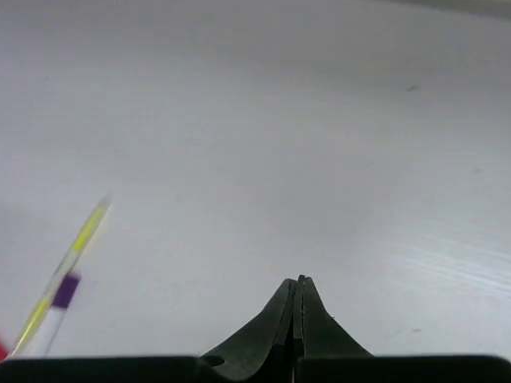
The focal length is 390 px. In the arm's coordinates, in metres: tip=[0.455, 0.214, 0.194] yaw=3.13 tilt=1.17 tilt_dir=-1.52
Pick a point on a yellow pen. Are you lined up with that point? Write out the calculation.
Yellow pen: pixel (31, 324)
Going straight down, the gripper lands at: (337, 319)
Gap right in the image ≈ -0.270 m
Gap up in the image ≈ 0.000 m
Image right, in the arm's axes = (cos(yaw), sin(yaw)) = (cos(3.13), sin(3.13)) = (-1.000, 0.012)
Image up, in the arm's axes = (-sin(yaw), cos(yaw)) = (-0.012, -1.000)
Move = gap right · image right + gap up · image up = -0.270 · (-1.000, 0.012) + 0.000 · (-0.012, -1.000) = (0.270, -0.003) m
Goal = tip + move = (0.455, 0.214) + (0.270, -0.003) = (0.725, 0.211) m
Length of the move = √(0.270² + (-0.003)²) = 0.270 m
Lined up (within 0.02 m)? 0.270 ≥ 0.02, so no
